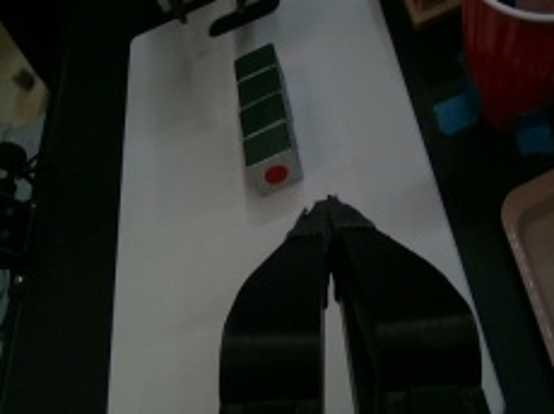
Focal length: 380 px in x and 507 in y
Query: Is the sushi roll near (263,119) more than 2.9 inches in width? Yes or no?
Result: No.
Query: How far back from the lens is the sushi roll near (263,119) in inches? Leave out the unit.
Result: 11.2
